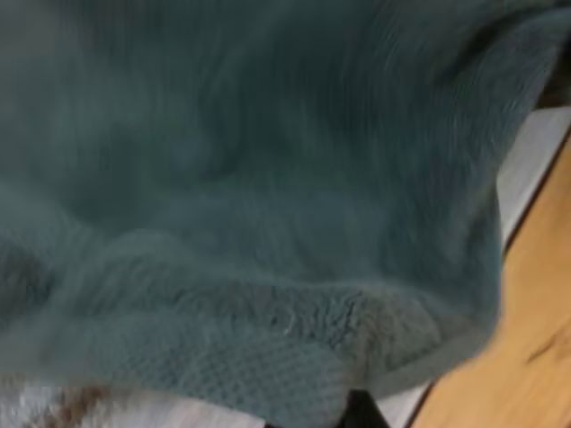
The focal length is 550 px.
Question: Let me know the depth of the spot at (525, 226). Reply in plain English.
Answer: Around 41.9cm.

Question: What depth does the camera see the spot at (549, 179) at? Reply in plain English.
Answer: 44.4cm, roughly.

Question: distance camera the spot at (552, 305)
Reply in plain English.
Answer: Roughly 40.6cm.

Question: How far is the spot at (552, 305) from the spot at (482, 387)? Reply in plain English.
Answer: Straight line: 9.7cm.

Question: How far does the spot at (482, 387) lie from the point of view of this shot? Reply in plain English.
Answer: It's 35.6cm away.

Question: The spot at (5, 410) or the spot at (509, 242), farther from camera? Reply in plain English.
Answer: The spot at (509, 242) is deeper.

